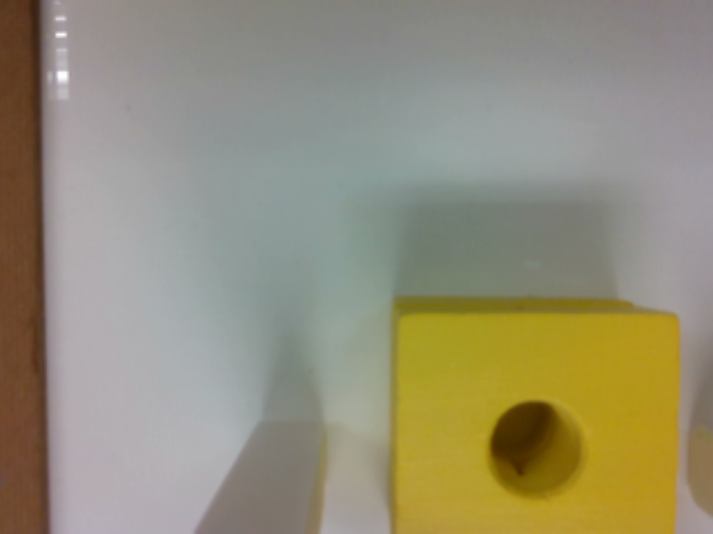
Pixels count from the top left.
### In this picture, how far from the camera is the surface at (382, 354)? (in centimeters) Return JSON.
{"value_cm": 15.1}

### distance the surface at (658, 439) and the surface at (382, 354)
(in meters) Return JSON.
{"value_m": 0.057}

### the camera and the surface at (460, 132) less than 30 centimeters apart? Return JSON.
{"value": true}

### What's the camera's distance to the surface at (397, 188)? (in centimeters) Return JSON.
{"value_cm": 15.0}

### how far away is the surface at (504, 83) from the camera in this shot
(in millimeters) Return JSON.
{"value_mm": 149}

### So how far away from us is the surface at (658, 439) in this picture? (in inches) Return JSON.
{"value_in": 4.8}

